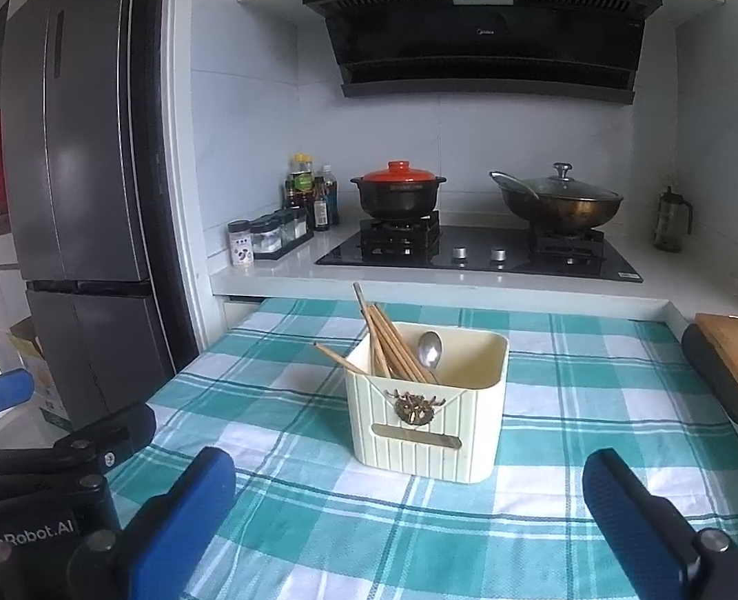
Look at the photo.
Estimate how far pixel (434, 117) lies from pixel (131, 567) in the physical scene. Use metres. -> 1.371 metres
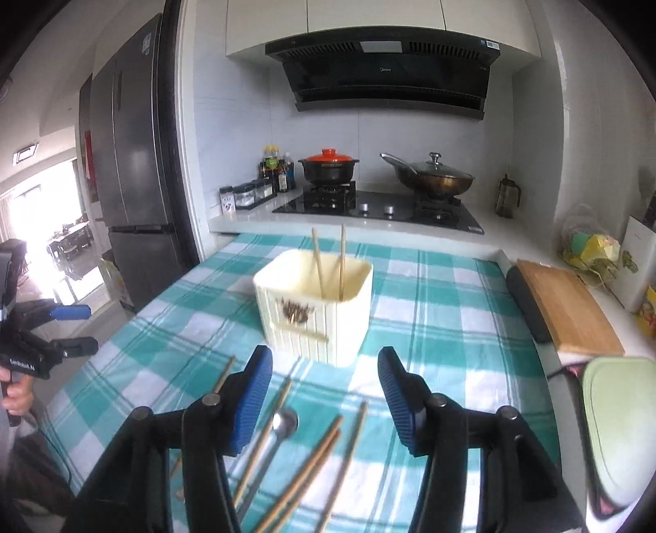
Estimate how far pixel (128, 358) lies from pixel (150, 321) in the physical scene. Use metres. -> 0.119 metres
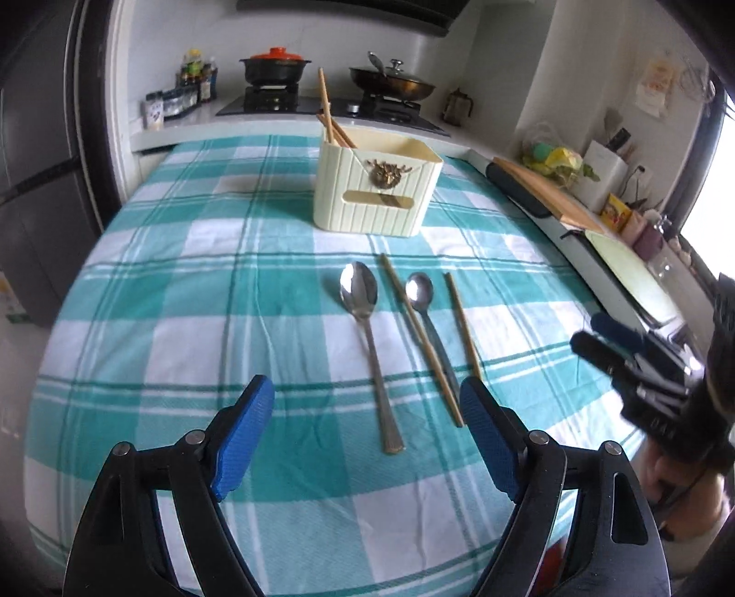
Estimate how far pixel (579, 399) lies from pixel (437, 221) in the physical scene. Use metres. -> 0.365 metres
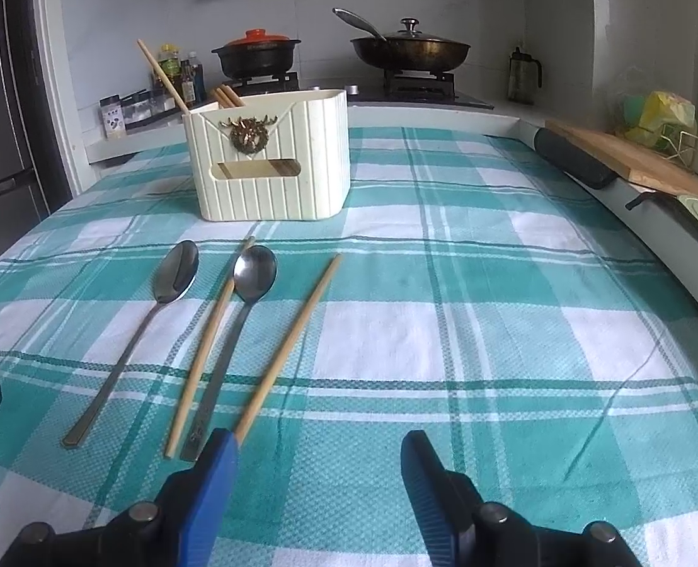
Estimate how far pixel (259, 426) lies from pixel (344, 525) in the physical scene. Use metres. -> 0.070 metres
